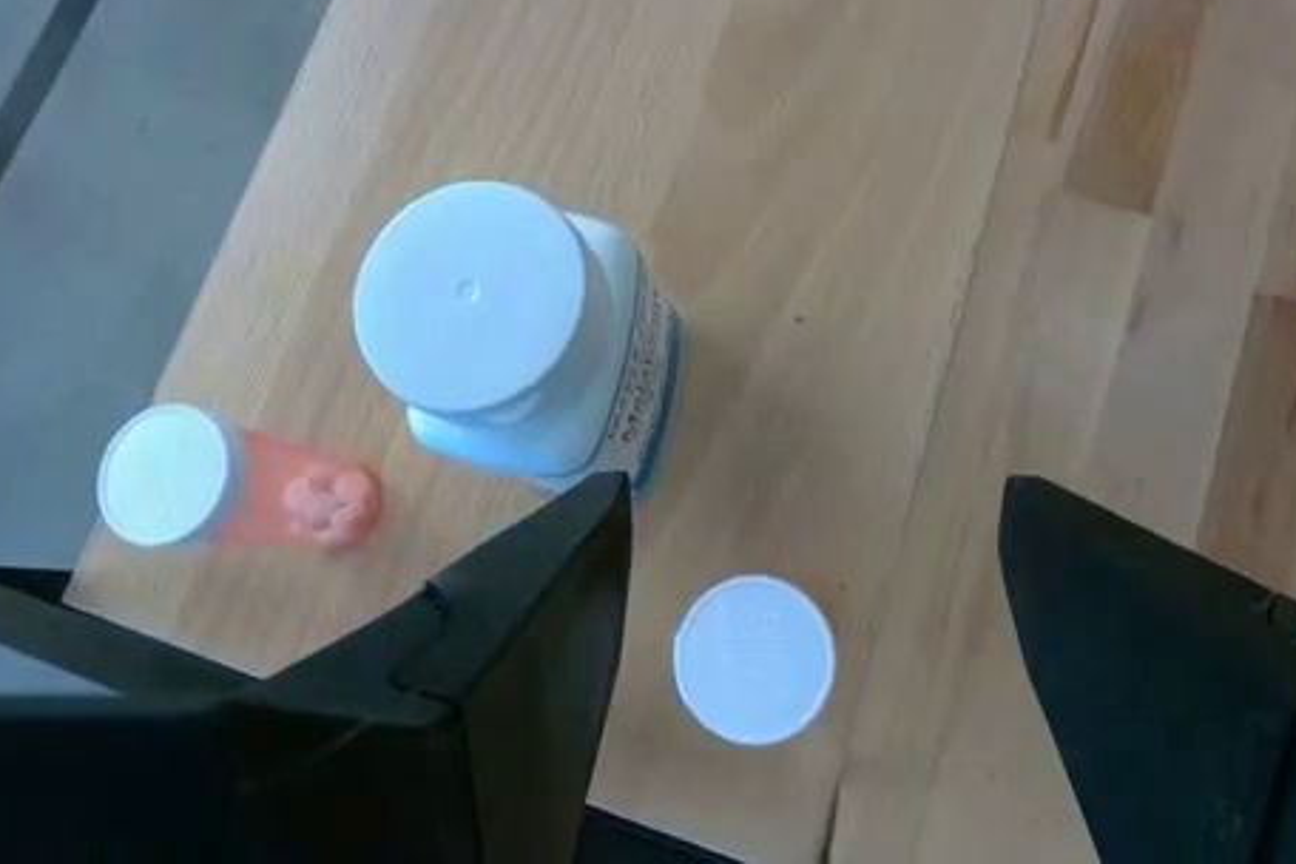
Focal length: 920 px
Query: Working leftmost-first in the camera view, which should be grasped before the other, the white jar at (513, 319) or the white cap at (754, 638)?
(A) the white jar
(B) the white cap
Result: A
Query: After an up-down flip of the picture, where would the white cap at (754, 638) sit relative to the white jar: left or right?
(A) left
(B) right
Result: B
